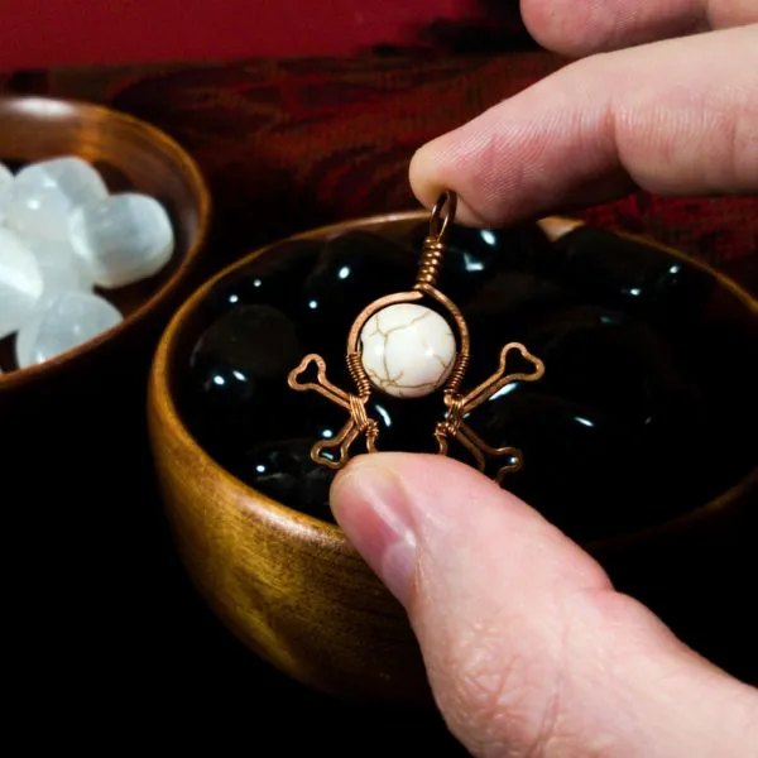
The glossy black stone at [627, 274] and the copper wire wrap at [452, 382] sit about 46 millimeters from each other.
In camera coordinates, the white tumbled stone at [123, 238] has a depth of 239 millimeters.
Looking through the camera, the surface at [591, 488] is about 169 millimeters away.
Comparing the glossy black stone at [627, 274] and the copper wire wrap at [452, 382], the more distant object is the glossy black stone.
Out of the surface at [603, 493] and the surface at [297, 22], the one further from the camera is the surface at [297, 22].
